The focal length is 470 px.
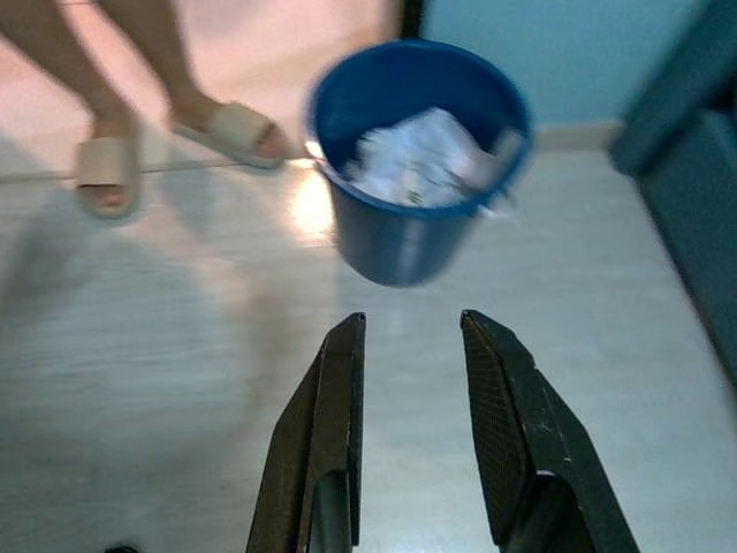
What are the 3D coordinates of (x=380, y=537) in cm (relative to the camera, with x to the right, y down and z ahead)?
(1.5, 35.6, 62.2)

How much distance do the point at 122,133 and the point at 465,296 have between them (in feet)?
2.27

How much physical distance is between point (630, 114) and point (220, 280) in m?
0.81

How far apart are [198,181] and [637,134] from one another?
2.701ft

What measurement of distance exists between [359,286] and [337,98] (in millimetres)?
304

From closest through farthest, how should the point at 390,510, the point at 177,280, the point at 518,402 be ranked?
1. the point at 518,402
2. the point at 390,510
3. the point at 177,280

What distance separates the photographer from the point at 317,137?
59.0 centimetres

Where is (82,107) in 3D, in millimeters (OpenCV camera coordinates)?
(-590, -335, 957)

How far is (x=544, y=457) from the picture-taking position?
0.07 metres

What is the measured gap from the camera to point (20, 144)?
0.92m

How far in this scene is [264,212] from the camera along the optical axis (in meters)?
0.86

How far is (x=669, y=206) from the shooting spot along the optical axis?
83.0 cm

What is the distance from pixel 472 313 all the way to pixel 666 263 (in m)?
0.89

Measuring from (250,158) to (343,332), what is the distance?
33.26 inches

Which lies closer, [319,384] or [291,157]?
[319,384]

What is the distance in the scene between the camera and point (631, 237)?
33.54 inches

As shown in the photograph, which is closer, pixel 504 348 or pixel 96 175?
pixel 504 348

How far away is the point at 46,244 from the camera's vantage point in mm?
847

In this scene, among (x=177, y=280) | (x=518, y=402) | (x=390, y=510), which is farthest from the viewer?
(x=177, y=280)

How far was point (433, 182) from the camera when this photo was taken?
0.72 metres

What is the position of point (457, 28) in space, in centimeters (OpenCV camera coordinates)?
(12.7, -34.9, 67.1)

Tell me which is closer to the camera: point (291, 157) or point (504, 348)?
point (504, 348)

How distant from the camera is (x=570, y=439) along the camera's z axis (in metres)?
0.07
